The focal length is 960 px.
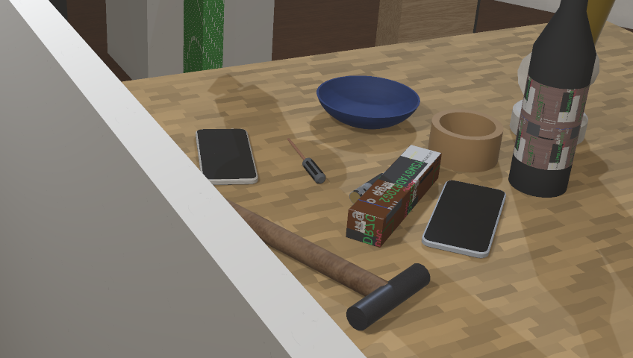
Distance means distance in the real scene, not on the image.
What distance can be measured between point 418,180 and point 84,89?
2.527 ft

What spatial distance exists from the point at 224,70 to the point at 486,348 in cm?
73.9

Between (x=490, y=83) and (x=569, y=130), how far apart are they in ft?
1.253

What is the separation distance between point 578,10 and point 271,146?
43.4 centimetres

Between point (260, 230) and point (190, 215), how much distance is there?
0.733 meters

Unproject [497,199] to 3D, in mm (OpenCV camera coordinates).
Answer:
(225, 26, 1199)

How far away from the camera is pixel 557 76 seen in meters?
1.152

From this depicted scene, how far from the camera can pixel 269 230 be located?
1.071 m

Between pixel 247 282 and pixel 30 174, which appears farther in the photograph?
pixel 30 174

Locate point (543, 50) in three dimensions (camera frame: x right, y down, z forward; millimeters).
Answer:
(272, -154, 1154)

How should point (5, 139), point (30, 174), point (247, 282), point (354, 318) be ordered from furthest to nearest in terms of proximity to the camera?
point (354, 318), point (5, 139), point (30, 174), point (247, 282)

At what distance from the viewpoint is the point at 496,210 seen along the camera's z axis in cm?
117.4

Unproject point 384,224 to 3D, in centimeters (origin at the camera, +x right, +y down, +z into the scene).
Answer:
(7.6, 5.1, 108.5)

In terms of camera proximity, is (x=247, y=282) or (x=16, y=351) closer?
(x=247, y=282)

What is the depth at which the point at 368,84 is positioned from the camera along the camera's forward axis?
4.751ft

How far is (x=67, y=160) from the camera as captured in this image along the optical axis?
0.479 metres

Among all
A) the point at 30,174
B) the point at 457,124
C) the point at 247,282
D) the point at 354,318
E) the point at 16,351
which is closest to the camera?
the point at 247,282

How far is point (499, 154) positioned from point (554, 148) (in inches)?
4.71

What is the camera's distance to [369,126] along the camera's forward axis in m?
1.339

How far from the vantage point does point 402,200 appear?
1129 millimetres

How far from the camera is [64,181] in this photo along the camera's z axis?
493 mm

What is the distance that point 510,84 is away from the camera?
1556mm

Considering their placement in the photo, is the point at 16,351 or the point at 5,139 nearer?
the point at 5,139
